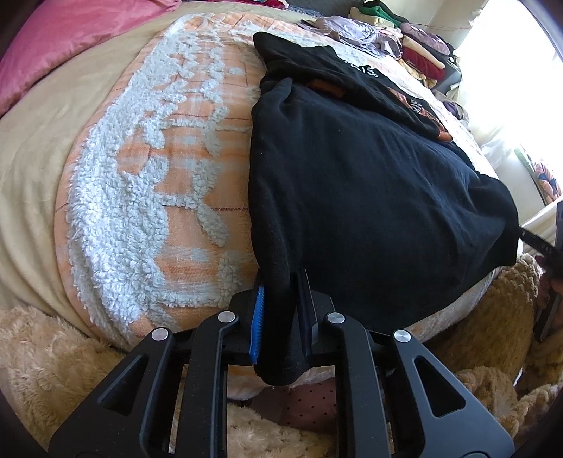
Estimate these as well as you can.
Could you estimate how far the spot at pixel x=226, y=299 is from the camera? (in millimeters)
Roughly 105 mm.
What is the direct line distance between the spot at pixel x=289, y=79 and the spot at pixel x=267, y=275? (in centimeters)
Just about 18.3 cm.
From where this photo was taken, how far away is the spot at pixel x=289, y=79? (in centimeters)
17.8 cm.
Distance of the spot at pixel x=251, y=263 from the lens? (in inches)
About 4.6 in.
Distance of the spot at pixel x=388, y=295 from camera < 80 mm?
no
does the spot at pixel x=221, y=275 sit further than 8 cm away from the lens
yes
